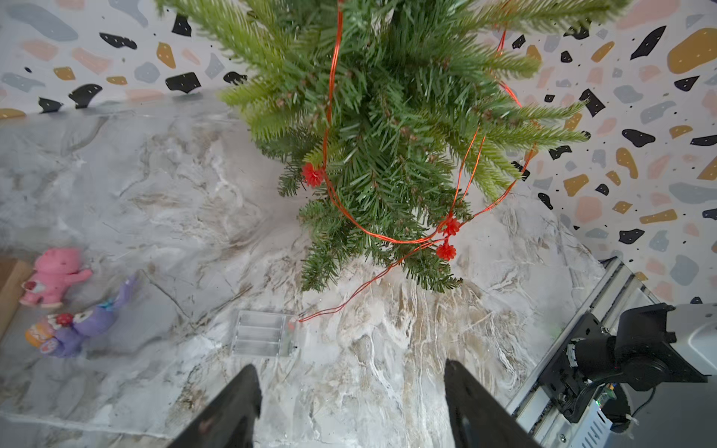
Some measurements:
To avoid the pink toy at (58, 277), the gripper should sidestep right.
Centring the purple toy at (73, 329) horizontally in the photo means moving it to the right.
